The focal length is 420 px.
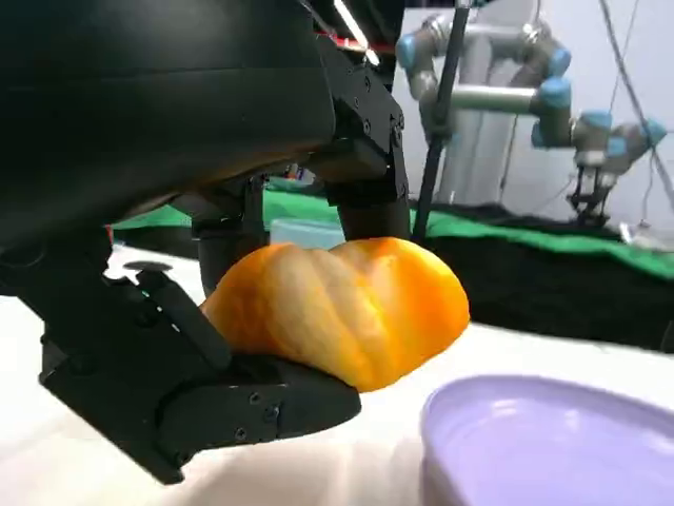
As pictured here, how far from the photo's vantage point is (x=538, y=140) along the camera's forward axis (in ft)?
3.784

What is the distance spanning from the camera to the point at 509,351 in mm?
404

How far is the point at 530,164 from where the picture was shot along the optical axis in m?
1.683

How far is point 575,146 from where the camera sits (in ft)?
3.605

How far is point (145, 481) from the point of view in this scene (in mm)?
172

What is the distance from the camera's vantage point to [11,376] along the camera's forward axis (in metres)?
0.237

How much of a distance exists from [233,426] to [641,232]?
1203 mm

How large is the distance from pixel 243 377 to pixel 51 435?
161 mm

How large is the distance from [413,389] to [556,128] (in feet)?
3.456

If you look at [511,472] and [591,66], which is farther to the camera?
[591,66]

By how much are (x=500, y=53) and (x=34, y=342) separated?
1553 mm

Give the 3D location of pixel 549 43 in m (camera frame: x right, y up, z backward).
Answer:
(0.680, 0.697, -1.351)

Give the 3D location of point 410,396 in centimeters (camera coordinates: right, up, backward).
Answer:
(4.6, -9.7, -28.2)

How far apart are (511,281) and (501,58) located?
40.80 inches

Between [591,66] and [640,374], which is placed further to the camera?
[591,66]

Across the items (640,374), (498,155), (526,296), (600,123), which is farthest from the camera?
(498,155)

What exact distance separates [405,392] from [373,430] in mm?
58

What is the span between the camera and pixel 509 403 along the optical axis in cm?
26.4

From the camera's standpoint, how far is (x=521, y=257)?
714mm

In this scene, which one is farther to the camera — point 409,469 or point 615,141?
point 615,141

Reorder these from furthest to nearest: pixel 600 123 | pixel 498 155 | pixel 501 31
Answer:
pixel 498 155
pixel 501 31
pixel 600 123

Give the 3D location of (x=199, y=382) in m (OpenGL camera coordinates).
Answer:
(-0.031, -0.027, -0.088)

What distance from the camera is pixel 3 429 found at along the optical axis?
0.192 metres
